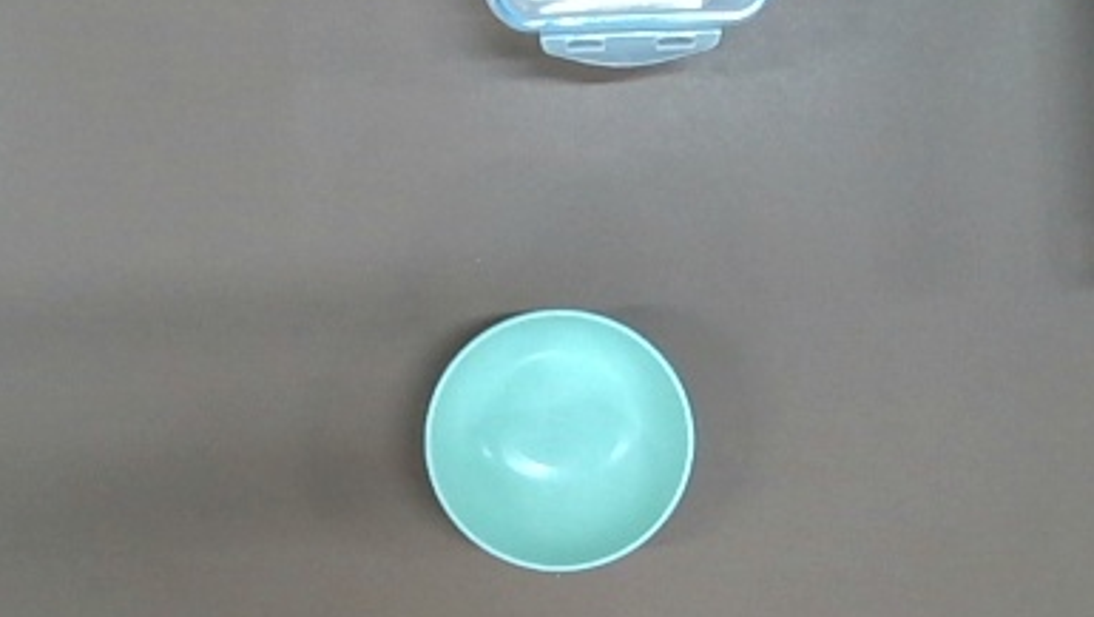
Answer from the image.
**Question:** At which pixel can you see a green bowl, and how far away, in cm?
**Answer:** (558, 444), 59.8 cm

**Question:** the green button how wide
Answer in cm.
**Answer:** not in frame

